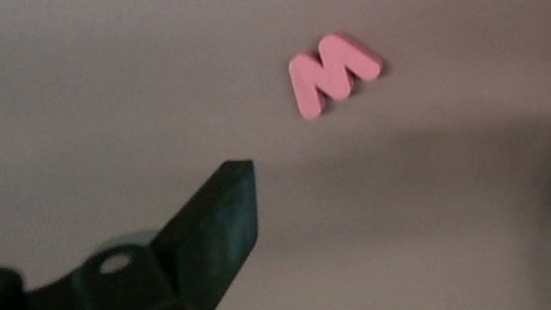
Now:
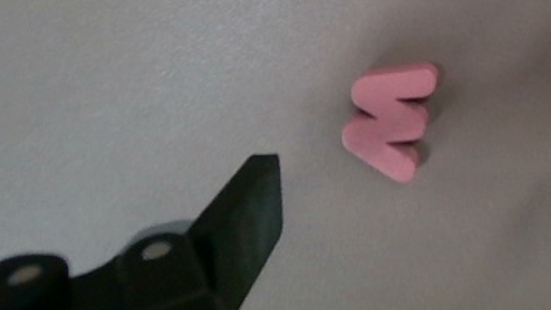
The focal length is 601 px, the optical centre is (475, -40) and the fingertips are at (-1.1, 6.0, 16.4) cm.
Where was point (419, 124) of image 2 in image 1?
[345, 92]
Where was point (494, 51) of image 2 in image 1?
[416, 89]
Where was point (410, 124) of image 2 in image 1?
[339, 87]
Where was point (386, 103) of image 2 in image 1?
[336, 62]
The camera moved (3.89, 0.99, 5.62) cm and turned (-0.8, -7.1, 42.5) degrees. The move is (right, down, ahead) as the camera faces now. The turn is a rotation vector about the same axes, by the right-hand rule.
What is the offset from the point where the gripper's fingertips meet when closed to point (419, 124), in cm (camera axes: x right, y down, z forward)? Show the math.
In image 1: (345, 92)
Lens distortion: small
With the camera's turn undone = (345, 92) rotated by (0.8, 7.1, -42.5) degrees = (533, 109)
Parallax in x = 533 − 419 = 114 px
Pixels from centre = 533 − 475 = 58 px
Depth = (focal length × move right − pixels from centre × move ahead) / parallax = (601 × 3.89 − 58 × 5.62) / 114 = (2337.89 − 325.96) / 114 = 2011.93 / 114 = 17.6 cm
Right of the camera = (x − centre x) × depth / focal length = (419 − 475) × 17.6 / 601 = -1.6 cm
Down from the camera = (y − centre y) × depth / focal length = (124 − (-40)) × 17.6 / 601 = 4.8 cm
Offset = (right, down, depth) − fingertips = (-1.6, 4.8, 17.6) − (-1.1, 6.0, 16.4) = (-0.5, -1.2, 1.2) cm
Between the fingers? maybe
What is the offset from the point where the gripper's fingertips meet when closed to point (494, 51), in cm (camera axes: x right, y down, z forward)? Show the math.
In image 1: (416, 89)
Lens distortion: small
With the camera's turn undone = (416, 89) rotated by (0.8, 7.1, -42.5) degrees = (584, 61)
Parallax in x = 584 − 494 = 90 px
Pixels from centre = 584 − 475 = 109 px
Depth = (focal length × move right − pixels from centre × move ahead) / parallax = (601 × 3.89 − 109 × 5.62) / 90 = (2337.89 − 612.58) / 90 = 1725.31 / 90 = 19.2 cm
Right of the camera = (x − centre x) × depth / focal length = (494 − 475) × 19.2 / 601 = 0.6 cm
Down from the camera = (y − centre y) × depth / focal length = (51 − (-40)) × 19.2 / 601 = 2.9 cm
Offset = (right, down, depth) − fingertips = (0.6, 2.9, 19.2) − (-1.1, 6.0, 16.4) = (1.7, -3.1, 2.8) cm
Between the fingers? no
